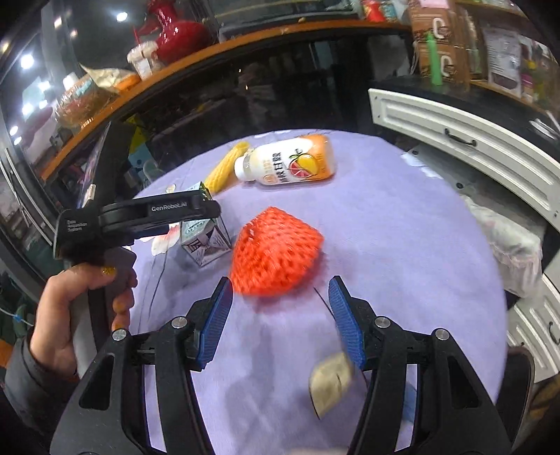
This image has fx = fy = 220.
Query: Say which is nearer to the lens: the spot at pixel 383,144 or the spot at pixel 137,137.
Result: The spot at pixel 383,144.
Query: Say which is nearer to the lens: the spot at pixel 266,334 or the spot at pixel 106,230.
Result: The spot at pixel 106,230.
Query: Say which is nearer to the lens: the spot at pixel 158,272 or the spot at pixel 180,116.
Result: The spot at pixel 158,272.
Query: How far is the spot at pixel 277,225 from where the picture was taken?
Result: 17.2 centimeters.
Query: Next, the distance between the spot at pixel 158,272 and the spot at pixel 277,225.
Result: 19.4 centimeters.
Query: If you measured straight from the spot at pixel 137,137 to the spot at pixel 180,116 with a ruler, what would you get?
Result: 61.1 centimeters.
